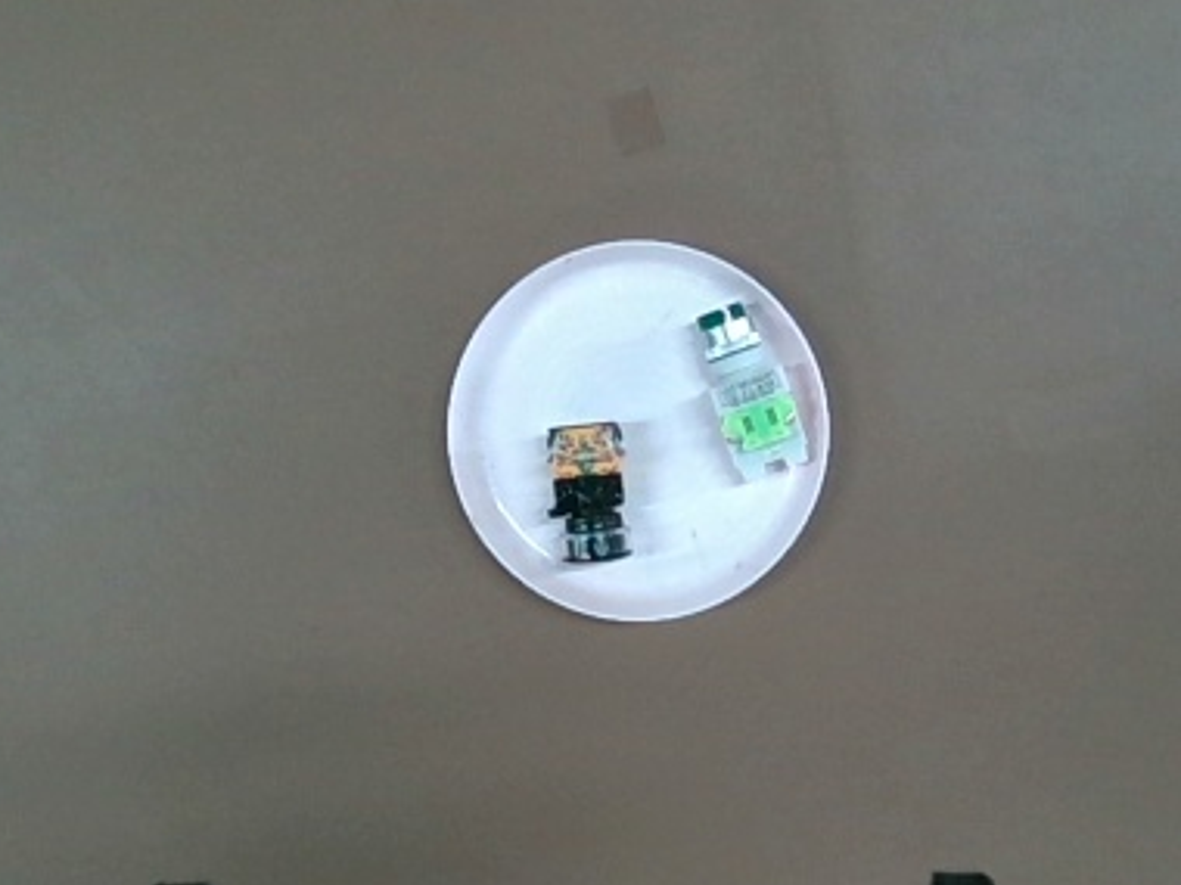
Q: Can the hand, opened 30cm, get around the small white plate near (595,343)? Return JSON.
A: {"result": true}
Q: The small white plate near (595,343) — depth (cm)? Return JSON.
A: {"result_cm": 59.3}
